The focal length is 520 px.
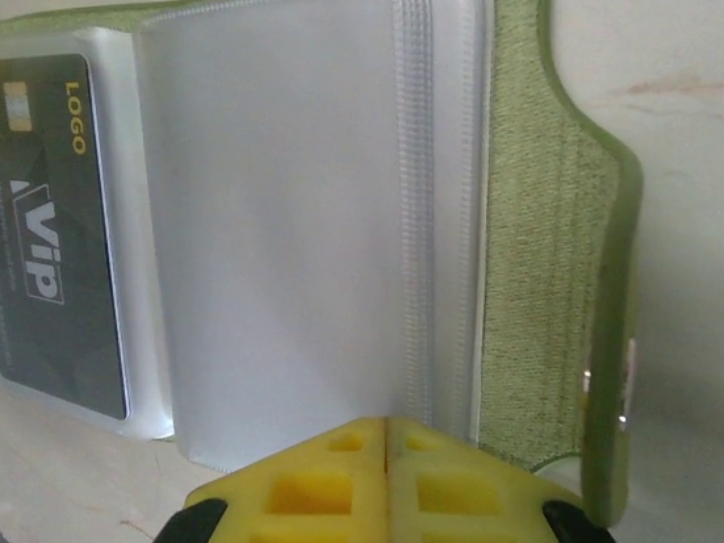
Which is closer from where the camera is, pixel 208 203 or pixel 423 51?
pixel 423 51

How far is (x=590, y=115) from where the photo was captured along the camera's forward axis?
2.80 inches

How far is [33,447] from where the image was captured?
197 mm

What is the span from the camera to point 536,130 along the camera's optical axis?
0.246 ft

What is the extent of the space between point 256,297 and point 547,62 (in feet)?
0.212

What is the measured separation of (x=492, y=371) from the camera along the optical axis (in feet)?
0.288

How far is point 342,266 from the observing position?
8.8cm

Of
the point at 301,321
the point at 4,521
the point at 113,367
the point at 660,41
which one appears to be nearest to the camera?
the point at 660,41

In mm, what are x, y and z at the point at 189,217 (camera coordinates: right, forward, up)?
(-35, 105, 11)

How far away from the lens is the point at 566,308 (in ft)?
0.258

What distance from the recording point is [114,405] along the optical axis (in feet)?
0.422

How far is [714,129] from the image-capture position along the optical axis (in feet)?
0.209

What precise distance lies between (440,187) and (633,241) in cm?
2.9

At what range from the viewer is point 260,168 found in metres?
0.091

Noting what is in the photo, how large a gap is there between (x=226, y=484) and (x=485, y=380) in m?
0.045

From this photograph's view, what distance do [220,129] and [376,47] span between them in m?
0.035

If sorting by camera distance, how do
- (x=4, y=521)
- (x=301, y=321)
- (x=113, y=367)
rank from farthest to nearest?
(x=4, y=521)
(x=113, y=367)
(x=301, y=321)

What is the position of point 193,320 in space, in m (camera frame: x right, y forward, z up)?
(-0.036, 0.112, -0.010)

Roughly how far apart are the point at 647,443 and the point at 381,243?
51 mm

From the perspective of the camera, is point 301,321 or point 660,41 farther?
point 301,321

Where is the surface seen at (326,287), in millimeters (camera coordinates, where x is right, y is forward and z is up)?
(-6, 91, -3)

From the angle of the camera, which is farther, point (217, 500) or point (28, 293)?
point (28, 293)

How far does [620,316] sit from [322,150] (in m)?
0.052
